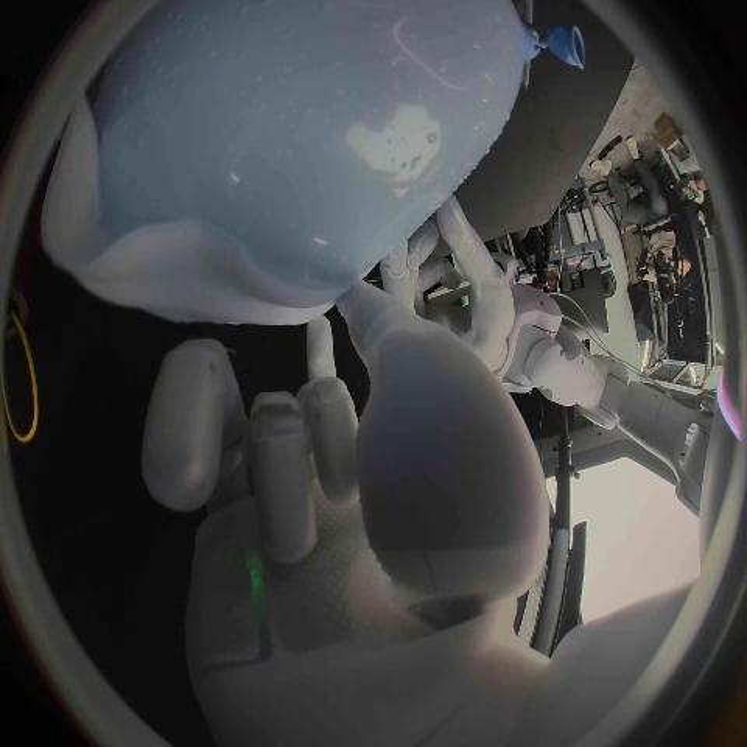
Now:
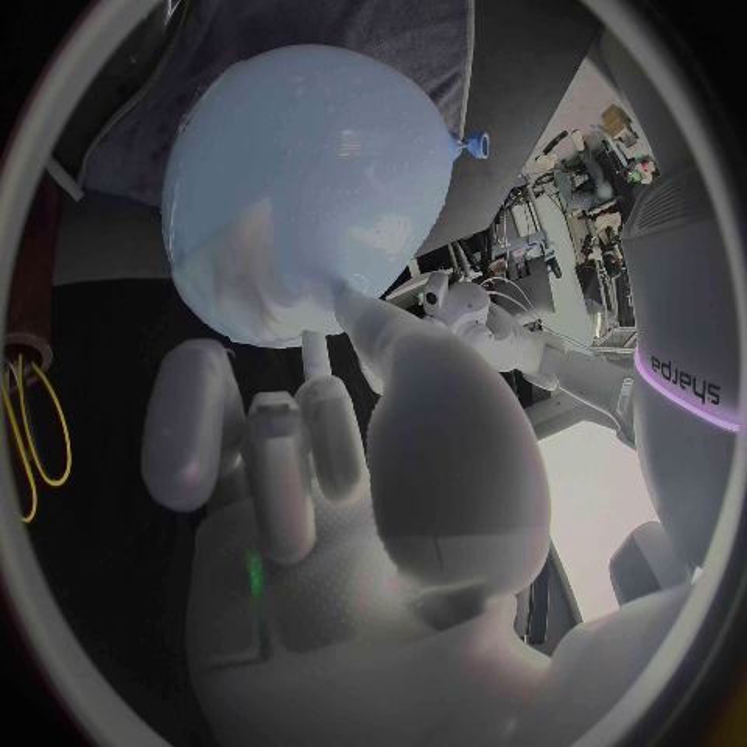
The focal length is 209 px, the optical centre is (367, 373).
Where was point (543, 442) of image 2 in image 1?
[579, 474]
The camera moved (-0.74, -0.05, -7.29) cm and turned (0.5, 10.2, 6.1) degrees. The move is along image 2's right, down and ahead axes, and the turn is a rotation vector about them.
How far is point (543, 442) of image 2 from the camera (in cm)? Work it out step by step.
In image 1: (579, 474)
Lens distortion: too large to triangulate
Depth ≈ 200.0 cm
